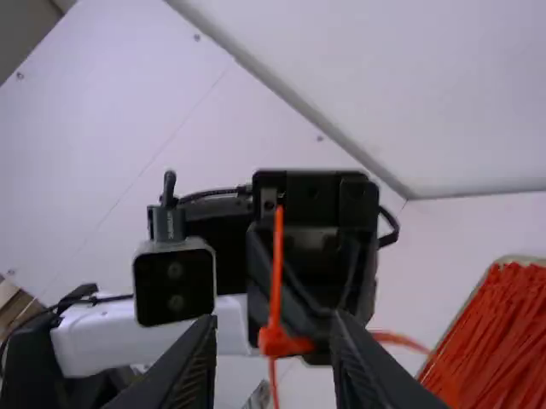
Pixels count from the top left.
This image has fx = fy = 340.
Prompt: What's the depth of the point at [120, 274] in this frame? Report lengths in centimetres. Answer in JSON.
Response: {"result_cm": 81.7}

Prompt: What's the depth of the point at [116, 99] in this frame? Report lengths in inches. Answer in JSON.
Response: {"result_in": 32.7}

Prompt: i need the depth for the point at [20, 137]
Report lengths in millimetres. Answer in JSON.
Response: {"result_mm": 801}

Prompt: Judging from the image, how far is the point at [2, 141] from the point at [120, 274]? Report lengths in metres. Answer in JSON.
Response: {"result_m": 0.427}

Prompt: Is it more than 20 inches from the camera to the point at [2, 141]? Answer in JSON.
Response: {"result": true}

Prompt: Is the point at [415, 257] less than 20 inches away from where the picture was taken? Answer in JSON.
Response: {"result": false}

